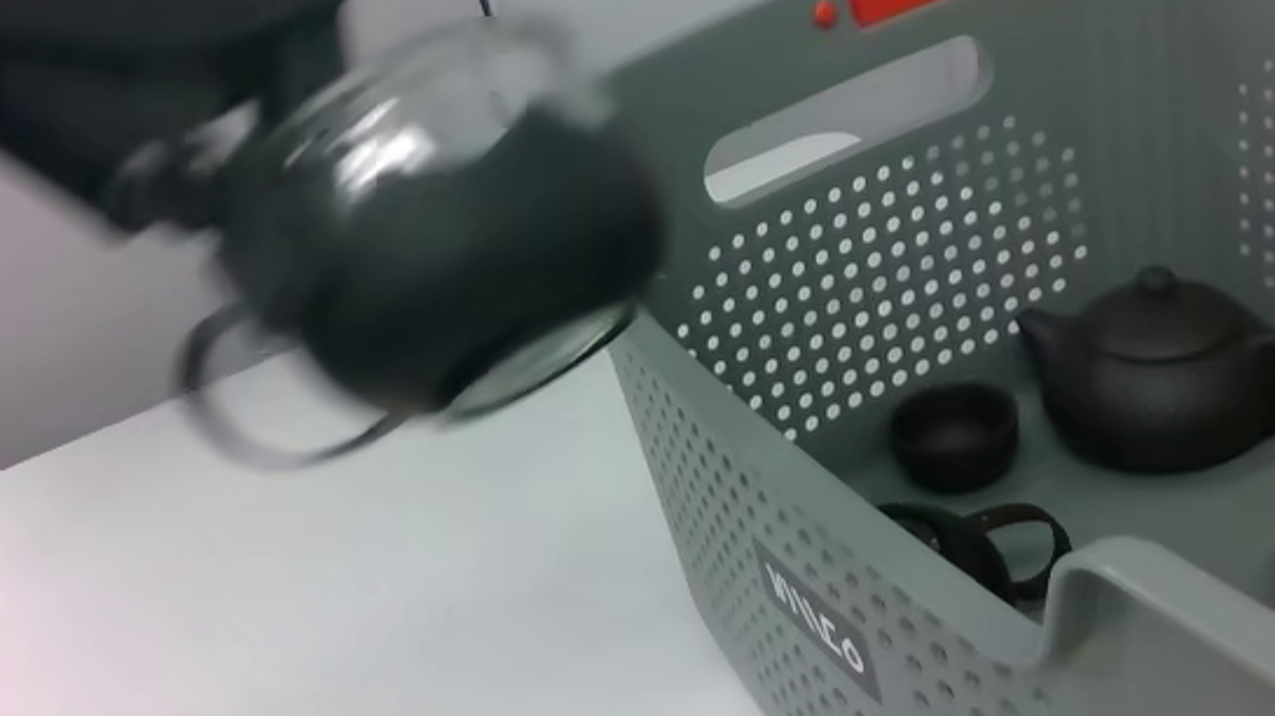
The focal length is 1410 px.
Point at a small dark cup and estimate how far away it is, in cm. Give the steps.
Location: (953, 434)
Edge pixels: (890, 437), (1018, 437)
Apparent size = 1018 - 890 = 128 px
Physical size ≈ 4.7 cm
Distance = focal length × physical size / apparent size = 1410 × 4.7 / 128 = 51.8 cm
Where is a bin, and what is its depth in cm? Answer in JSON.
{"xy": [1163, 628], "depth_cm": 19.9}
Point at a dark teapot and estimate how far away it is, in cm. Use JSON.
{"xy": [1163, 368], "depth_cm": 49.1}
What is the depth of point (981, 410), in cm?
53.6
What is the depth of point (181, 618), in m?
0.604
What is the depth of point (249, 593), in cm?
60.6
